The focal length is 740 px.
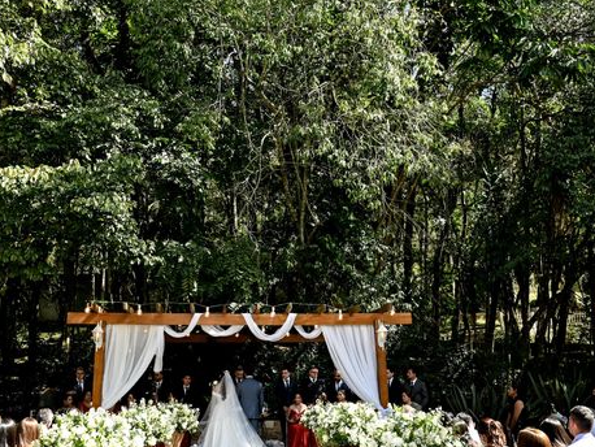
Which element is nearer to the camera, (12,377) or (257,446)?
(257,446)

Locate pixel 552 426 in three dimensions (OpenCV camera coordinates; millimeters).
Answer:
(2144, 1711, 6263)

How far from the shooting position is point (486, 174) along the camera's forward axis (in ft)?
55.0

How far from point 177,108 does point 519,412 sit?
8.16 metres

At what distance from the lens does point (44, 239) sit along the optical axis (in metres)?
11.5

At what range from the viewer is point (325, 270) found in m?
15.4

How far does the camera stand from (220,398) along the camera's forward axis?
39.6 ft

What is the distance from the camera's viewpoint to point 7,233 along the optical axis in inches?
440

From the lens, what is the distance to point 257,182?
45.9ft

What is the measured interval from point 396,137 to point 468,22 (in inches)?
103

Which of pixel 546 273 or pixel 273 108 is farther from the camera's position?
pixel 546 273

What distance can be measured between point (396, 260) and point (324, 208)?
9.11 feet

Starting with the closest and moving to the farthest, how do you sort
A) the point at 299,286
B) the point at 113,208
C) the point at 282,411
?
the point at 113,208 < the point at 282,411 < the point at 299,286

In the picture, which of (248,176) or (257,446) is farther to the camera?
(248,176)

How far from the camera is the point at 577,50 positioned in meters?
11.9

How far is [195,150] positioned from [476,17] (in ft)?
18.8

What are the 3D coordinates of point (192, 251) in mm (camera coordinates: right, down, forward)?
(-1926, 515, 13508)

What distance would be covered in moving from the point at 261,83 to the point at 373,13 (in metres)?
2.49

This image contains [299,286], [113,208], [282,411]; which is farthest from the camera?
[299,286]

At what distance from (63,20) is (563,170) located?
10.2m

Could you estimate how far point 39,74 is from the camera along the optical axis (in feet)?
42.3

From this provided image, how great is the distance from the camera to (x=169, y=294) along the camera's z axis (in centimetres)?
1411

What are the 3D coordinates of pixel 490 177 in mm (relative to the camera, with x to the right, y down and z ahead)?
(4386, -1046, 17045)
